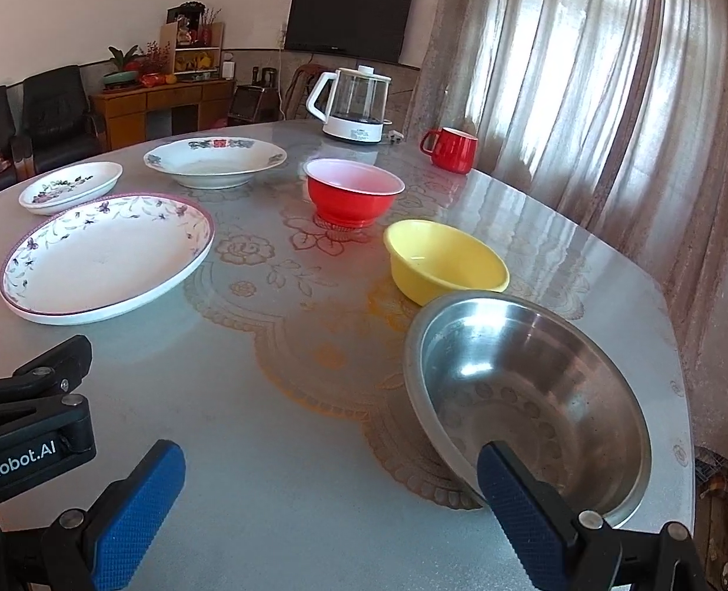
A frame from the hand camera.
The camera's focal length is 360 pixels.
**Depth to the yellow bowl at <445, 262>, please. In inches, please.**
roughly 14.2 inches

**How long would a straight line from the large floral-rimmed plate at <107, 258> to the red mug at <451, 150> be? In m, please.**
roughly 0.660 metres

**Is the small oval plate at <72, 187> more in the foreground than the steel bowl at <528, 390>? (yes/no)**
no

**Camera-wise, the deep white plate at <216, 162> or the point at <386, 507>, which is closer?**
the point at <386, 507>

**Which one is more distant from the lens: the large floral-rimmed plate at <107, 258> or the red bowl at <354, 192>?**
the red bowl

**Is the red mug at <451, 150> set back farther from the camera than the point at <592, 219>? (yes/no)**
no

